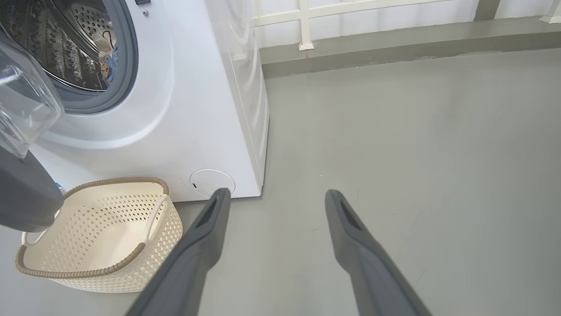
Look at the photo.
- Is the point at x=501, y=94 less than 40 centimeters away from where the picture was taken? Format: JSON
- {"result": false}
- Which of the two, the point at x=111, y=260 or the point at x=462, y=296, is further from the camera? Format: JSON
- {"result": "point at x=111, y=260"}
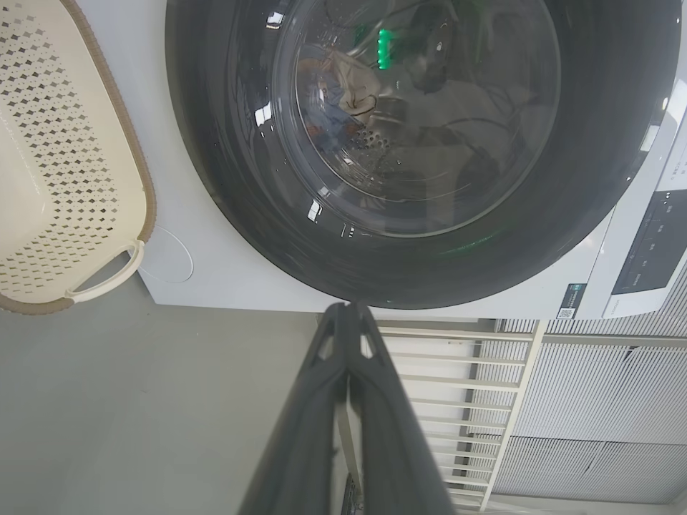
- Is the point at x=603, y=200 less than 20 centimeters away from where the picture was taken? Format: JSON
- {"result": false}
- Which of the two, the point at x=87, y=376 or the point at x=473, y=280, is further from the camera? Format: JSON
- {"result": "point at x=87, y=376"}
